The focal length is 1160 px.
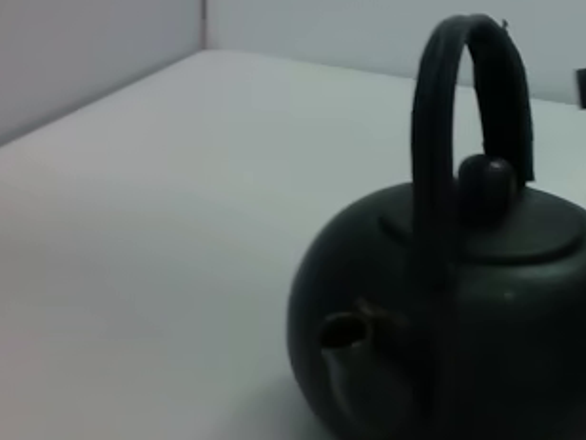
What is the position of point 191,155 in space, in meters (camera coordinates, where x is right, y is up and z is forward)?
(-0.060, 0.039, 0.705)

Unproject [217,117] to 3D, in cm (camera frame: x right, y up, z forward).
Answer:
(-4.9, 6.8, 77.6)

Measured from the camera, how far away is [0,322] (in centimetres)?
50.7

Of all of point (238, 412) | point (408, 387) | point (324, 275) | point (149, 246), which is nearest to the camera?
point (408, 387)

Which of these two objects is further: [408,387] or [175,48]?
[175,48]

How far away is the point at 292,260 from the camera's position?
576 mm

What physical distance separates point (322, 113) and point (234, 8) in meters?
0.161

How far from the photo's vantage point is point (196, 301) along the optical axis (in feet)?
1.743

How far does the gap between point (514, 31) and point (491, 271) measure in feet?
1.663

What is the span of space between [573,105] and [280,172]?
0.266 metres

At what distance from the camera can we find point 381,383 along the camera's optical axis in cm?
34.2

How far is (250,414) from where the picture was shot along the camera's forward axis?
0.445m

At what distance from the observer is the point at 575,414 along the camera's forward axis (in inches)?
14.62

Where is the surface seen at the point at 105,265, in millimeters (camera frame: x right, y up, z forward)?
(-88, -22, 562)

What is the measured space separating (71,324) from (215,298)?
0.215 feet

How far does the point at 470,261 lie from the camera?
373 millimetres

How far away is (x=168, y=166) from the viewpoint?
0.687 m

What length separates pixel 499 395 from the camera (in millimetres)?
363

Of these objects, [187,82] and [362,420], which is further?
[187,82]

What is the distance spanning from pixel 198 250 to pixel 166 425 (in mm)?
157

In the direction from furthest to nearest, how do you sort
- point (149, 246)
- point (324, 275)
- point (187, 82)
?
point (187, 82), point (149, 246), point (324, 275)

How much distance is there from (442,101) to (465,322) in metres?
0.070

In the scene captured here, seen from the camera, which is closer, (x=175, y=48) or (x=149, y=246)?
(x=149, y=246)
